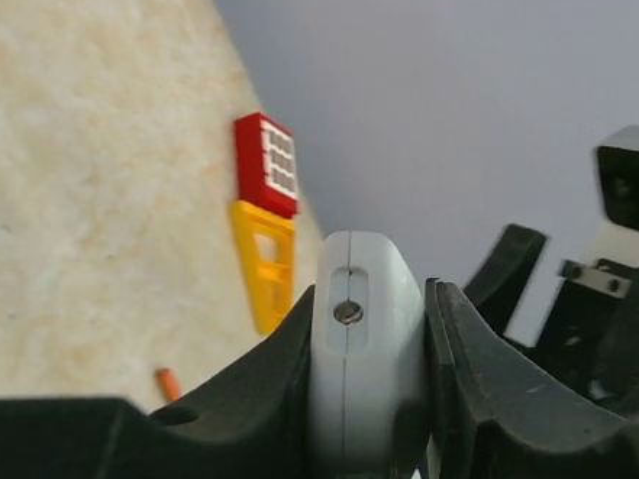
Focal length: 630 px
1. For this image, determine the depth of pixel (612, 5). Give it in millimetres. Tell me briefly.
The camera sees pixel (612, 5) at a depth of 607 mm.
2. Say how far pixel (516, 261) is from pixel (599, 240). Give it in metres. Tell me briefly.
Pixel (599, 240) lies at a distance from pixel (516, 261) of about 0.043 m.
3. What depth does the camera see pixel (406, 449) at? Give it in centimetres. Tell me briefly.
The distance from the camera to pixel (406, 449) is 10.3 cm.
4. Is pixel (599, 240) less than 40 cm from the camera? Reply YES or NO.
YES
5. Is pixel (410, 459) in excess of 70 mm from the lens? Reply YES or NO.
YES
